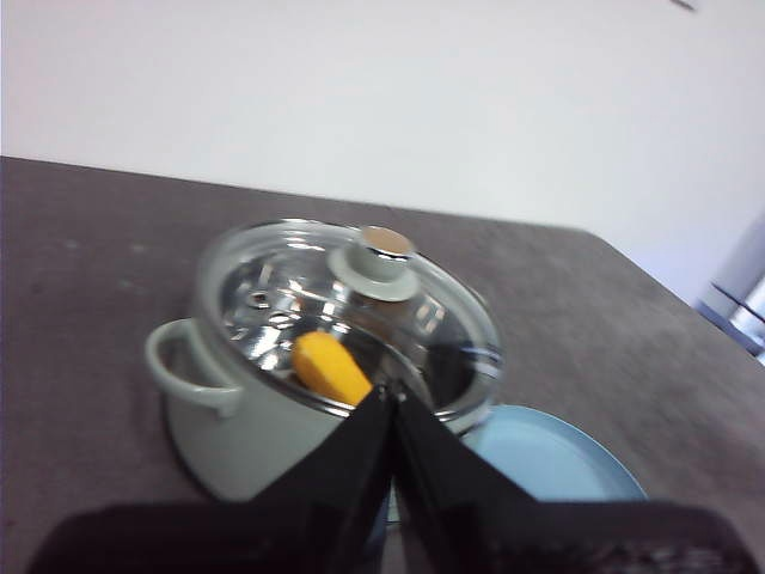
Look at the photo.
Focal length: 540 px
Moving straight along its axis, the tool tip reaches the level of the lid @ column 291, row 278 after 0.31 m.
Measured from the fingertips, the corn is 0.30 m away.
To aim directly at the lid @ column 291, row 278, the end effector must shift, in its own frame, down.
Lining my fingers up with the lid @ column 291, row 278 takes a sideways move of 0.08 m left.
